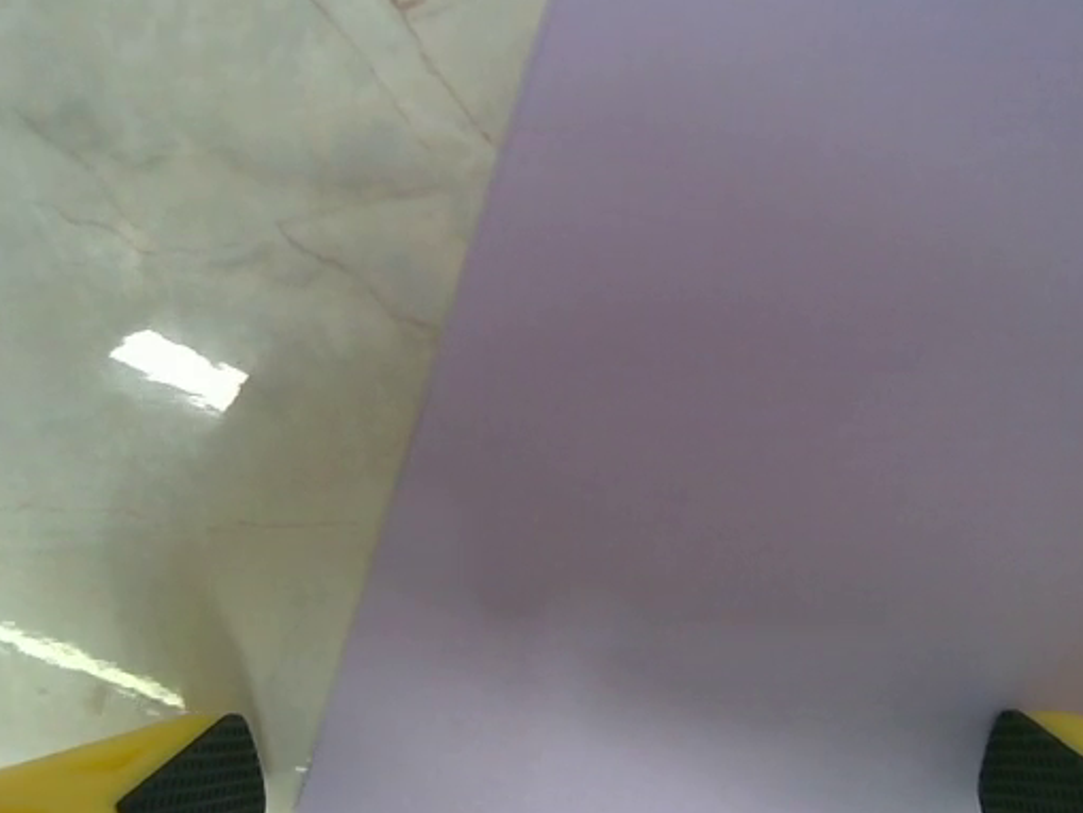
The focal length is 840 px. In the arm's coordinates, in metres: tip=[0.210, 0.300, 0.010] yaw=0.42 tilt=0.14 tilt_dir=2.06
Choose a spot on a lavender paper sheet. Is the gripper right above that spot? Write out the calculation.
Lavender paper sheet: pixel (862, 418)
Spot straight below the gripper: (622, 745)
Offset right in the image ≈ 0.024 m
Offset up in the image ≈ 0.039 m
Image right, in the arm's axes = (cos(yaw), sin(yaw)) = (cos(0.42), sin(0.42)) = (0.913, 0.408)
Image up, in the arm's axes = (-sin(yaw), cos(yaw)) = (-0.408, 0.913)
Move = offset right * image right + offset up * image up = 0.024 * (0.913, 0.408) + 0.039 * (-0.408, 0.913) = (0.006, 0.045) m
New position = tip + move = (0.210, 0.300) + (0.006, 0.045) = (0.216, 0.345) m
Length of the move = sqrt(0.006^2 + 0.045^2) = 0.045 m
Lined up (within 0.02 m)? 0.045 >= 0.02, so no
